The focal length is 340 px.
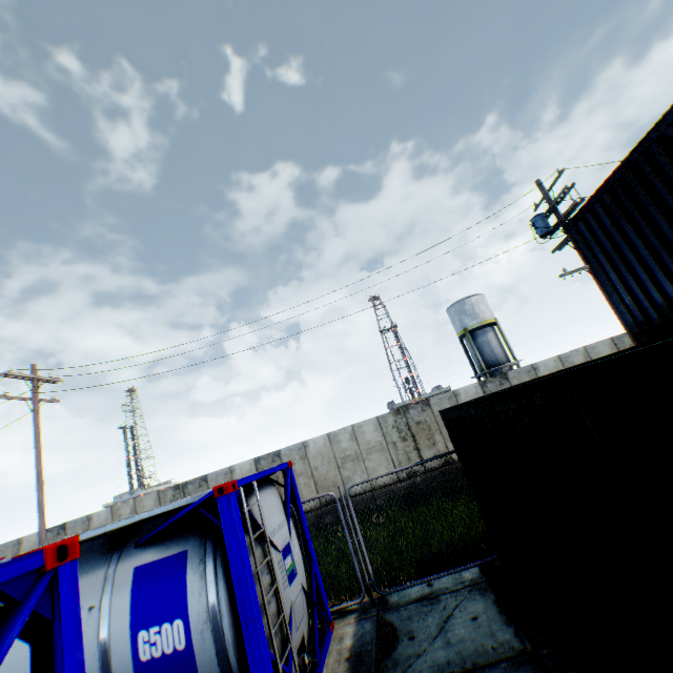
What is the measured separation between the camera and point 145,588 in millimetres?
4184

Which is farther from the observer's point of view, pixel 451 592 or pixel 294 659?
pixel 451 592

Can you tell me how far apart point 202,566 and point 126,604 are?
1026mm

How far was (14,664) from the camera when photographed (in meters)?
4.10

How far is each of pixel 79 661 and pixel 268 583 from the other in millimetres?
3026

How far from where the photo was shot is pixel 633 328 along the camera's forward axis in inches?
267

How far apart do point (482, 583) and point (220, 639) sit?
15.0 feet

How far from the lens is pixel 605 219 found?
6.62 metres

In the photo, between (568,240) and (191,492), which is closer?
(568,240)

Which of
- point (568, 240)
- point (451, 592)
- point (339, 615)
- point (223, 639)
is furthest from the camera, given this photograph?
point (568, 240)

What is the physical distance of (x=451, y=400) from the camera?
15.3 meters

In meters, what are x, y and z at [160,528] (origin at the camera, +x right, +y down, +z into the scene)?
(-2.36, 2.57, 4.50)

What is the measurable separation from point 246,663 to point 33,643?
285cm

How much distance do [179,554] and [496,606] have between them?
4.79 m

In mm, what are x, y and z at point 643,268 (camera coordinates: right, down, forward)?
(5651, -1250, 6203)

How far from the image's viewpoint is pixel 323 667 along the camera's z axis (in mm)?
5145

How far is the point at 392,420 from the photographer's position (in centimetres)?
1542

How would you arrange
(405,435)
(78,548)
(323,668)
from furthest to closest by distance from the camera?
(405,435), (323,668), (78,548)

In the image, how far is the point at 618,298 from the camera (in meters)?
6.89

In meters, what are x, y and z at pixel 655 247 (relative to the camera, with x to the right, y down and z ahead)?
(5.52, -1.54, 5.82)

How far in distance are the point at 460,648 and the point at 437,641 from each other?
39 cm

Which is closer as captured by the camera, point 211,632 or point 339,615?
point 211,632

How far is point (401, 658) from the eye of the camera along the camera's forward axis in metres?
4.77
